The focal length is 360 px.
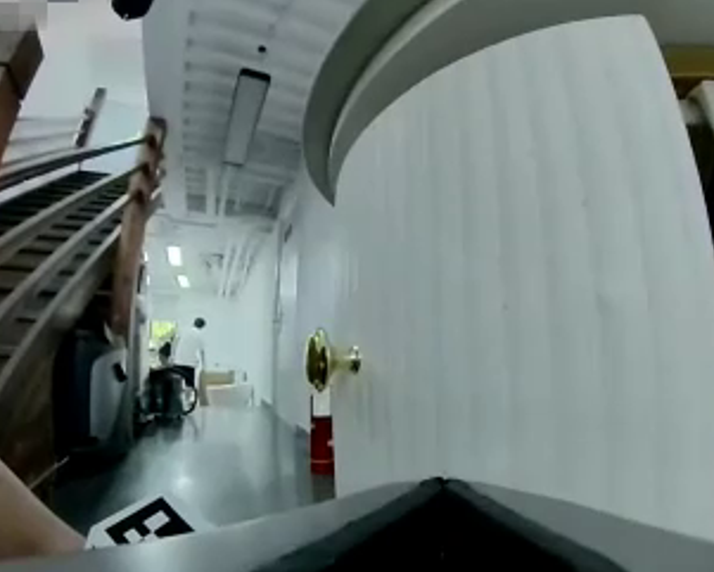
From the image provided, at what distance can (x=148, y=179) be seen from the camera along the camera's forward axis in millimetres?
2702

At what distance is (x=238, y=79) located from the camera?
86.98 inches

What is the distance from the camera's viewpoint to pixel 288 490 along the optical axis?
154.4 centimetres

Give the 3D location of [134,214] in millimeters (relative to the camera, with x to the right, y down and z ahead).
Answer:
(-1673, -533, 2595)

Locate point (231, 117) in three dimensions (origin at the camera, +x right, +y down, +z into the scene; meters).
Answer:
(-0.972, -1.246, 2.619)

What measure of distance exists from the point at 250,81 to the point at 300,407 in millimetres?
2331

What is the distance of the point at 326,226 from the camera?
2442 mm

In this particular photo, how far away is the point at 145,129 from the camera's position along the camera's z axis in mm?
2714

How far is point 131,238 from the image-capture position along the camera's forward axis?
256.2cm

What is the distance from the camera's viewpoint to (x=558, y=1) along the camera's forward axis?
0.373ft

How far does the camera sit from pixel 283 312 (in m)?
3.765

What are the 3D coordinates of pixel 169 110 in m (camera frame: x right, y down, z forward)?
(-1.537, -1.383, 2.717)

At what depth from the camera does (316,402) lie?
71.99 inches
